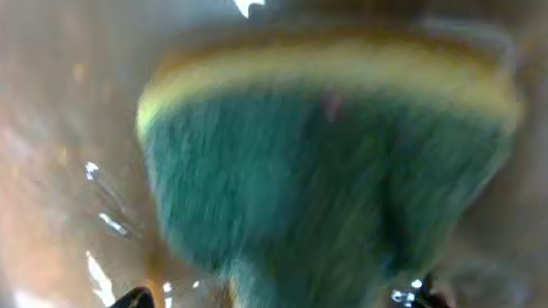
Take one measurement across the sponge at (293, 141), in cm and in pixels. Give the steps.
True size ≈ 6.7 cm
Endpoints: (173, 54), (437, 246)
Size in the image = sqrt((437 - 173)^2 + (246 - 54)^2) = 326 px
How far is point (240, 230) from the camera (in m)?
0.08
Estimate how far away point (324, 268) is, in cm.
8.3
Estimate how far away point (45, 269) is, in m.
0.10
